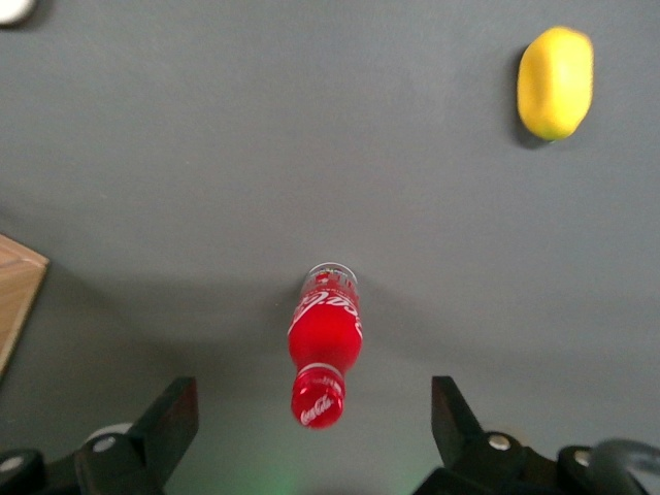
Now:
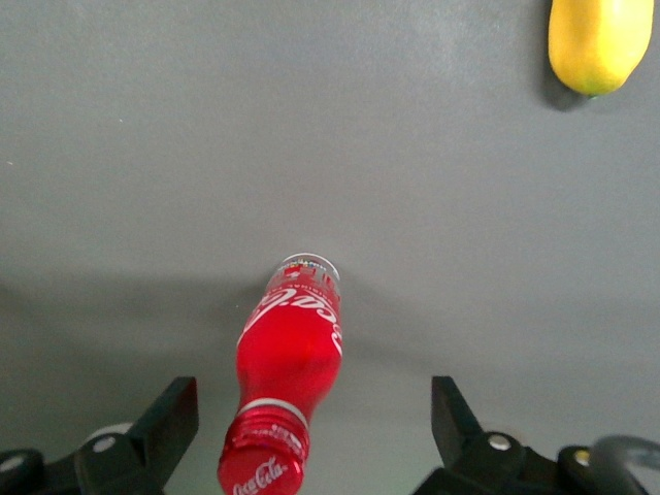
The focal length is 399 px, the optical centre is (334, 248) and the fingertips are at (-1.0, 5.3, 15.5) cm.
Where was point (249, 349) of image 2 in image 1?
[299, 334]
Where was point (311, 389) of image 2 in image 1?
[345, 358]
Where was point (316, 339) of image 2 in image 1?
[344, 327]
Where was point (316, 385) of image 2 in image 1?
[348, 356]
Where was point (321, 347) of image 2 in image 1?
[348, 332]
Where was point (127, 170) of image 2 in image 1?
[191, 199]
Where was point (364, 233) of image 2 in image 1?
[376, 246]
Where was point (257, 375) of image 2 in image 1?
[307, 350]
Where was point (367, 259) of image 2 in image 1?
[379, 266]
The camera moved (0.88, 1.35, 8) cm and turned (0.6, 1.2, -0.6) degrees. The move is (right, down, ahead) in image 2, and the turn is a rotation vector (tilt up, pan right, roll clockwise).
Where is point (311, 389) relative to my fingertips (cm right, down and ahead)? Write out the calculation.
In image 1: (345, 358)
Lens distortion: small
Without the rotation = (345, 358) rotated by (-0.6, -1.2, 0.6) degrees = (335, 363)
Parallax in y = 363 − 389 = -26 px
Pixels from centre = 363 − 248 = 115 px
Depth = (focal length × move down − pixels from centre × move ahead) / parallax = (399 × 1.35 − 115 × 8) / (-26) = (538.65 − 920) / (-26) = -381.35 / (-26) = 14.7 cm
Right of the camera = (x − centre x) × depth / focal length = (311 − 334) × 14.7 / 399 = -0.8 cm
Down from the camera = (y − centre y) × depth / focal length = (389 − 248) × 14.7 / 399 = 5.2 cm
From the fingertips = (right, down, depth) − fingertips = (-0.8, 5.2, 14.7) − (-1.0, 5.3, 15.5) = (0.2, -0.1, -0.8) cm
Between the fingers? yes
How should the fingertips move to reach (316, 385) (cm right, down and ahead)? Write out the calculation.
In image 1: (348, 356)
Lens distortion: small
Without the rotation = (348, 356) rotated by (-0.6, -1.2, 0.6) degrees = (339, 361)
Parallax in y = 361 − 385 = -24 px
Pixels from centre = 361 − 248 = 113 px
Depth = (focal length × move down − pixels from centre × move ahead) / parallax = (399 × 1.35 − 113 × 8) / (-24) = (538.65 − 904) / (-24) = -365.35 / (-24) = 15.2 cm
Right of the camera = (x − centre x) × depth / focal length = (316 − 334) × 15.2 / 399 = -0.7 cm
Down from the camera = (y − centre y) × depth / focal length = (385 − 248) × 15.2 / 399 = 5.2 cm
From the fingertips = (right, down, depth) − fingertips = (-0.7, 5.2, 15.2) − (-1.0, 5.3, 15.5) = (0.3, -0.1, -0.3) cm
Between the fingers? yes
